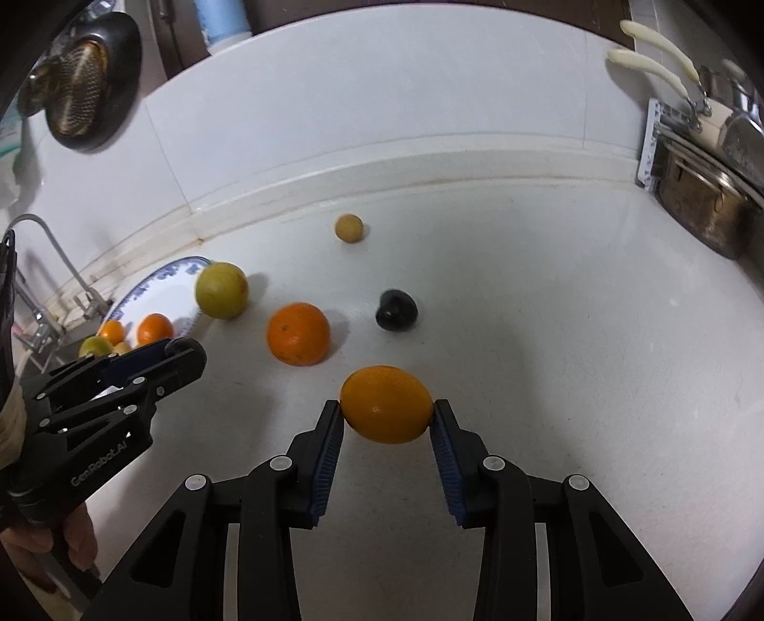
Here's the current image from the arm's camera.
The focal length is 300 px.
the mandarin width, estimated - 3.6 centimeters.
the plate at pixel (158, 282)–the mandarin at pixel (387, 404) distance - 36.7 centimeters.
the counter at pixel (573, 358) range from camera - 15.9 centimeters.
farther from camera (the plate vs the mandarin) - The plate.
